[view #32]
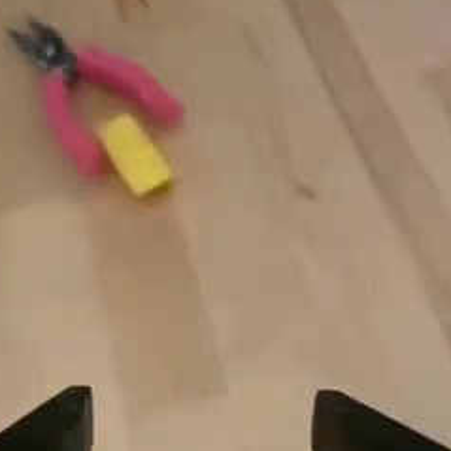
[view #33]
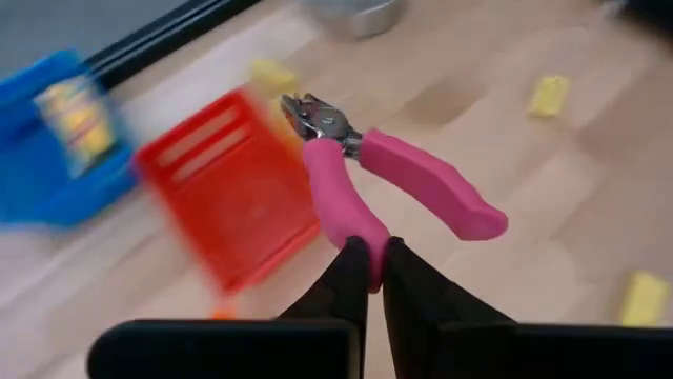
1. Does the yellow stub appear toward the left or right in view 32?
left
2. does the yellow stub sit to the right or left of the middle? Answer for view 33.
right
